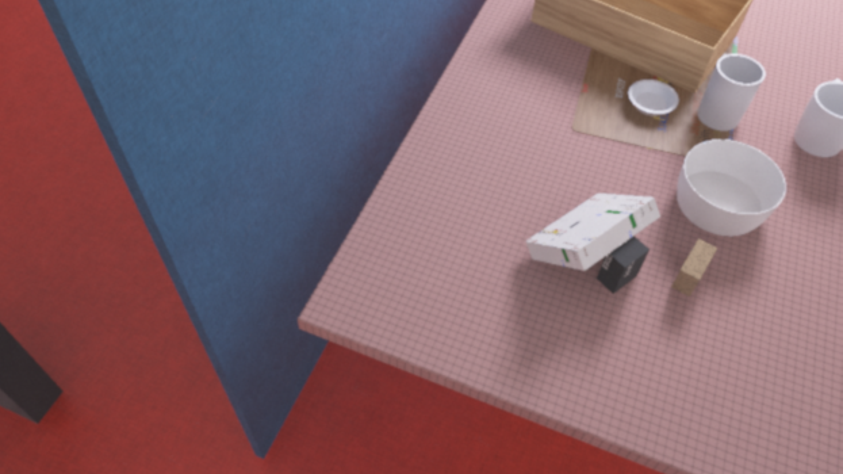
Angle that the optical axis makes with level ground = 54°
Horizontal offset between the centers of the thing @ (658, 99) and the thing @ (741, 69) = 4.3 inches
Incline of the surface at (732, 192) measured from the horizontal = 0°
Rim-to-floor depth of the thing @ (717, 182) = 2.3 inches
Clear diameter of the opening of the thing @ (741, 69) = 2.6 inches
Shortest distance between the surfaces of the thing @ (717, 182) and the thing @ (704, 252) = 1.9 inches
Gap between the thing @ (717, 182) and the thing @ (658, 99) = 4.2 inches
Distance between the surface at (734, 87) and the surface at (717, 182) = 5.6 inches
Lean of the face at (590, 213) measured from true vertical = 49°
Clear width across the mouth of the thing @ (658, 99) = 2.7 inches
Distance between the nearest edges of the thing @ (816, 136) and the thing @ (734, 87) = 3.0 inches
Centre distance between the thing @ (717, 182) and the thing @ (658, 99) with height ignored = 8.4 inches
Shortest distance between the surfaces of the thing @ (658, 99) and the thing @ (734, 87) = 1.4 inches
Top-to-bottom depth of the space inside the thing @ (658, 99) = 0.6 inches
